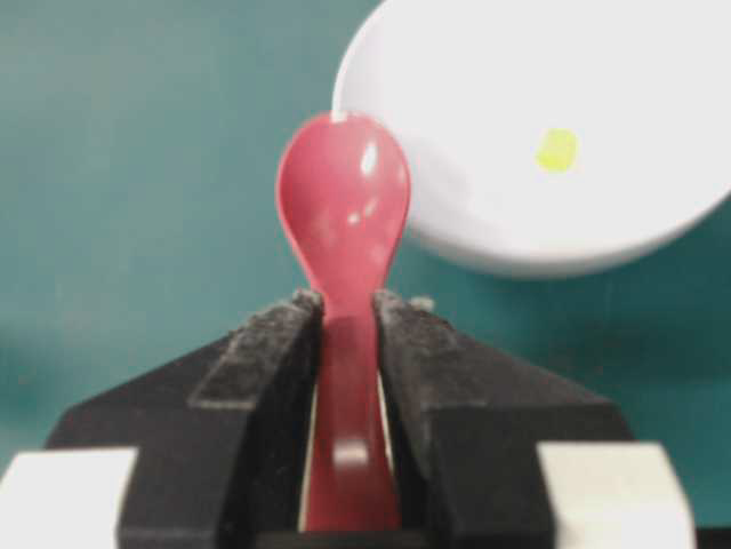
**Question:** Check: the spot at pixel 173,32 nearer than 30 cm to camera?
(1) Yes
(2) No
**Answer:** 2

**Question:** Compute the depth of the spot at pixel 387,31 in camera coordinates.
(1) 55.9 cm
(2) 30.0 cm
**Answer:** 2

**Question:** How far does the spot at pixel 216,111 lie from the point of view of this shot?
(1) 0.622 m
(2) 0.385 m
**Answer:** 2

